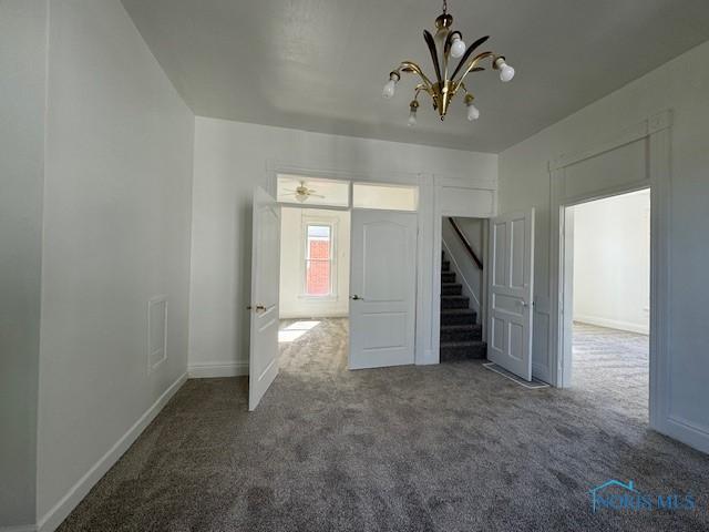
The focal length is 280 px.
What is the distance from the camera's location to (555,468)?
184cm

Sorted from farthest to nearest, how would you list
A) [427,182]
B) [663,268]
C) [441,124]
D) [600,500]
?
[427,182], [441,124], [663,268], [600,500]

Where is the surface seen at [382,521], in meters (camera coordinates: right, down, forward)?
(0.14, 1.29, 1.43)

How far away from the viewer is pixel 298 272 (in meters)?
7.05

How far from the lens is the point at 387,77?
96.2 inches

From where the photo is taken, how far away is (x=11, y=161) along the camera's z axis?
123cm

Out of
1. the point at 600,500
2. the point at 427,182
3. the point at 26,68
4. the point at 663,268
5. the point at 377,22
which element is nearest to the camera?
the point at 26,68

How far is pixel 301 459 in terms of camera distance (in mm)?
1889

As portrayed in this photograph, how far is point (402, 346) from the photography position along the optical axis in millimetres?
3764

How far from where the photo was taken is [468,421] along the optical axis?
239 centimetres

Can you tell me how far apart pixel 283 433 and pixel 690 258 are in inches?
130

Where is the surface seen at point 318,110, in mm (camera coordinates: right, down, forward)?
(-378, -1633, 2980)

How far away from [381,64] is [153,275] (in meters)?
2.51

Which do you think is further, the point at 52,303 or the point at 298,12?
the point at 298,12

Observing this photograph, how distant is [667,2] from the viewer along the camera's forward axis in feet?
5.54

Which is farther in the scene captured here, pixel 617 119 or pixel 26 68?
pixel 617 119

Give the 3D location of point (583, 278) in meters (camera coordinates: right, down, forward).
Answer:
(5.60, 0.31, 6.95)

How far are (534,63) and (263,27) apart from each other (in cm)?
207

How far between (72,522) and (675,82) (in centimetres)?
474

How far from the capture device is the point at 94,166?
62.4 inches

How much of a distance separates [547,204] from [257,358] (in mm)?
3552

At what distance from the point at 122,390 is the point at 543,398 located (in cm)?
360

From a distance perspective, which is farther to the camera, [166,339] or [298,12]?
[166,339]
